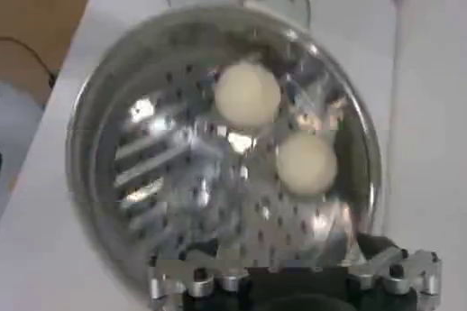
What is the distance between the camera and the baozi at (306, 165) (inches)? roughly 12.7 in
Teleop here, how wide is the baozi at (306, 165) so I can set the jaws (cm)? roughly 6.8 cm
